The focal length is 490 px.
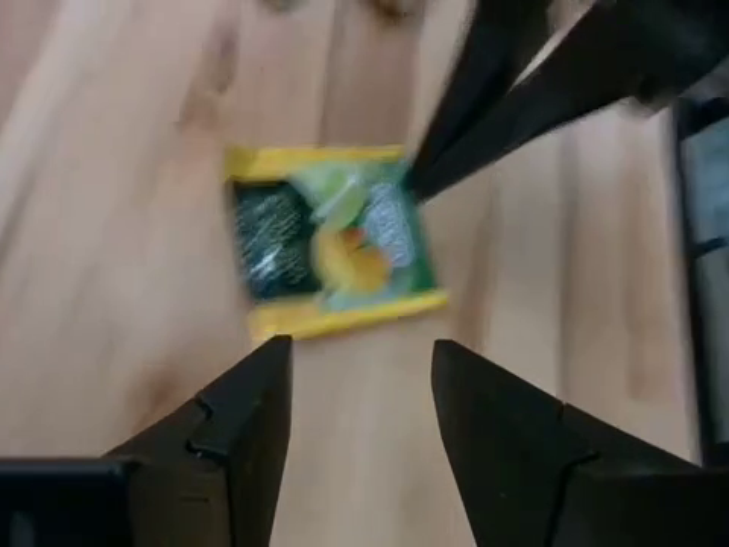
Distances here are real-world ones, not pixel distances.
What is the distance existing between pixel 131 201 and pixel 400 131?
0.110 m

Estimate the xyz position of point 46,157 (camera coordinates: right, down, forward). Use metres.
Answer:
(-0.091, -0.033, 0.134)

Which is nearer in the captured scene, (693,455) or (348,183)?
(348,183)

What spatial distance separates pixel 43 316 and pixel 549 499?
0.126 m

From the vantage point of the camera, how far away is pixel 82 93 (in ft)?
0.470

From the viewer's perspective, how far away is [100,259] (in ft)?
0.443

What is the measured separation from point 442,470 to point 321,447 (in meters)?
0.048

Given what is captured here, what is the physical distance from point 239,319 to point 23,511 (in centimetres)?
11.9

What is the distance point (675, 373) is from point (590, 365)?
62mm

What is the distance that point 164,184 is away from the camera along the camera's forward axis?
5.87 inches

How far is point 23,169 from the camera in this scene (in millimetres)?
130

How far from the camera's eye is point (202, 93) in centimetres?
16.3

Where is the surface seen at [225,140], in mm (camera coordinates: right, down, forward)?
(-47, -45, 163)

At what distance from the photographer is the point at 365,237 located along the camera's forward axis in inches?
7.12

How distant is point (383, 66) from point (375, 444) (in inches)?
5.95

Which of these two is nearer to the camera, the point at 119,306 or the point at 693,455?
the point at 119,306

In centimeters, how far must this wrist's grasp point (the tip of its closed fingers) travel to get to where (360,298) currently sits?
6.6

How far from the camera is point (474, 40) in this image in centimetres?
14.5

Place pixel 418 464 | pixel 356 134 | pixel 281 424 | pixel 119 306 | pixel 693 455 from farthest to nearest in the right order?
1. pixel 693 455
2. pixel 356 134
3. pixel 418 464
4. pixel 119 306
5. pixel 281 424

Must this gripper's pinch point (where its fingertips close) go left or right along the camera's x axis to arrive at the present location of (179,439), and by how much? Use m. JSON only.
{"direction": "left", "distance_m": 0.025}

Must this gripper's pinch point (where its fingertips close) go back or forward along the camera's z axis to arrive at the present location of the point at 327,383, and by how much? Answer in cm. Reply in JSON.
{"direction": "forward", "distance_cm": 5.1}

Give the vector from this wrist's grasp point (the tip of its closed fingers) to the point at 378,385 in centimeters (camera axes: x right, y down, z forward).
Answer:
(0.3, 1.8, 6.1)

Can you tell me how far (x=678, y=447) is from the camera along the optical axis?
24.2 centimetres

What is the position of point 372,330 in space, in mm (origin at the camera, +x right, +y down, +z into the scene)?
(3, 20, 175)

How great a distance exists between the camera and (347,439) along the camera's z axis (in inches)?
6.29

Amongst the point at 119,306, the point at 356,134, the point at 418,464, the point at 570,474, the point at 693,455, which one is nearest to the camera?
the point at 570,474

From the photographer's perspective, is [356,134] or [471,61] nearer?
[471,61]
